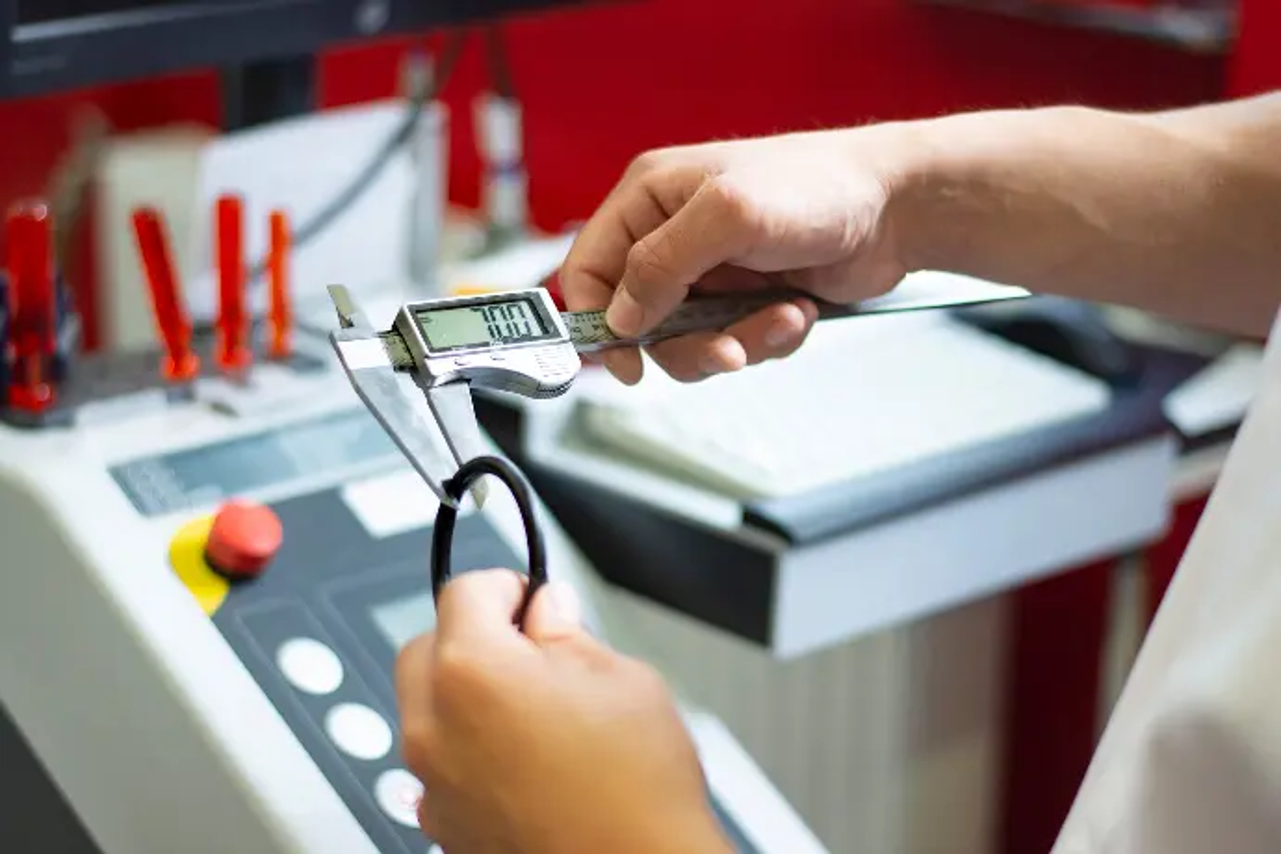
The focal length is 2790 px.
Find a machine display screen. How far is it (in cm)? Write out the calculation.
Pixel: (253, 461)
Edge pixels: (123, 487), (383, 435)
Apparent span = √((383 - 123)² + (487 - 435)²) = 265 px
Actual span ≈ 15.0 cm
Distance = focal length · actual span / apparent span = 2790 · 15.0 / 265 = 157.9 cm
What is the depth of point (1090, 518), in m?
1.838
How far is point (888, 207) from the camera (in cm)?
153.9
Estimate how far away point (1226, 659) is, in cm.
115.9
